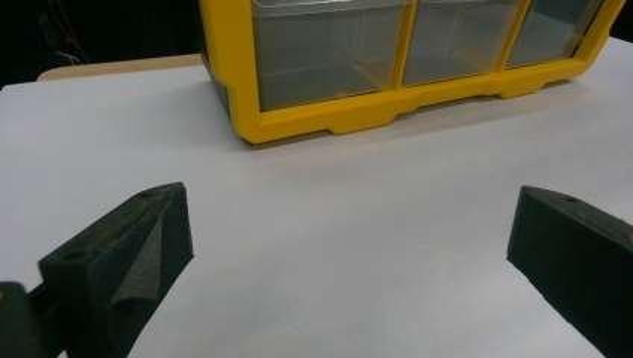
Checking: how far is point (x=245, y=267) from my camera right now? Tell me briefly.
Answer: Around 16.1 cm.
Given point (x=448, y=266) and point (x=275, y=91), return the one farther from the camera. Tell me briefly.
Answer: Point (x=275, y=91).
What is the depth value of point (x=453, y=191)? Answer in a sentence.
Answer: I'd estimate 21.3 cm.
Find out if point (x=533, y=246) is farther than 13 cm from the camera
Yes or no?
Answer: no
